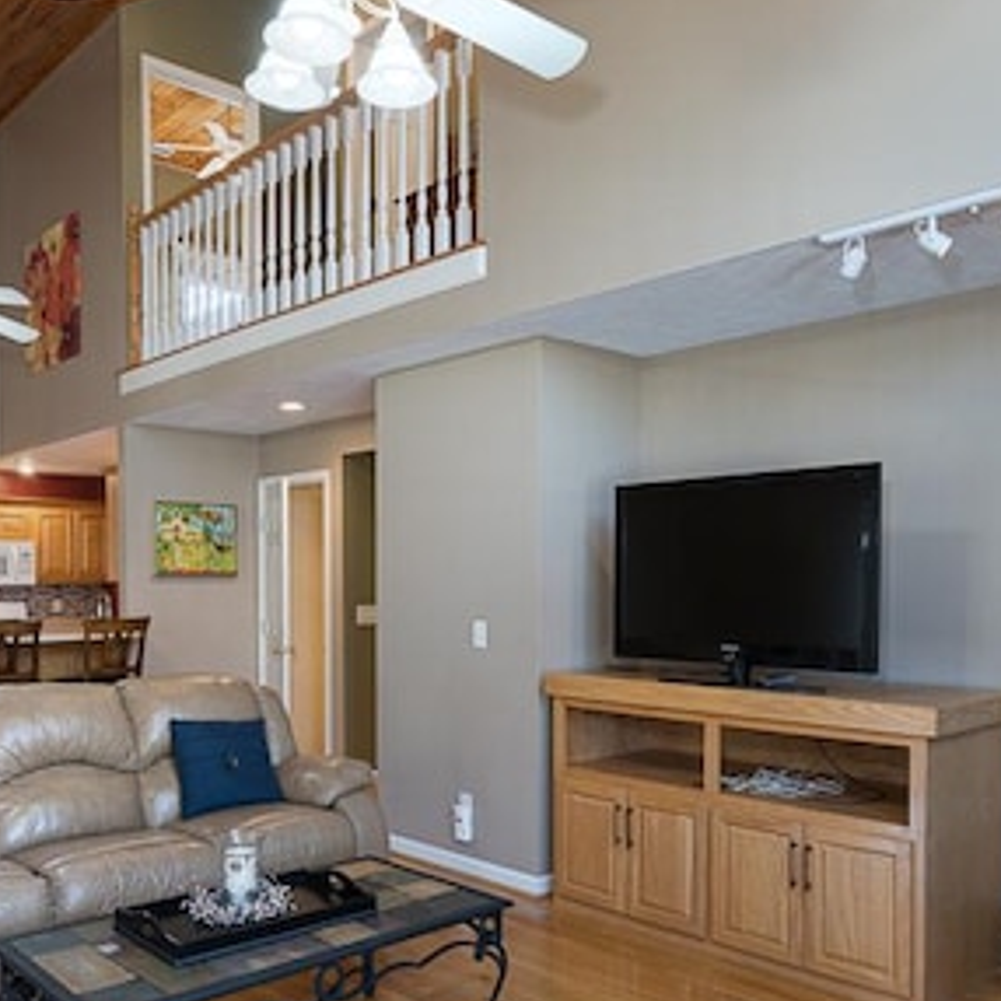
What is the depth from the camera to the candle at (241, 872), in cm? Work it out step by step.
Edges: (238, 828), (239, 907)
Real span parallel to the image plane ~ 21.6 cm
Span in the image = sqrt((239 - 238)**2 + (907 - 828)**2) = 79 px
Focal length ~ 1040 px
Distance from the camera = focal length * real span / span in the image = 1040 * 21.6 / 79 = 284.4 cm
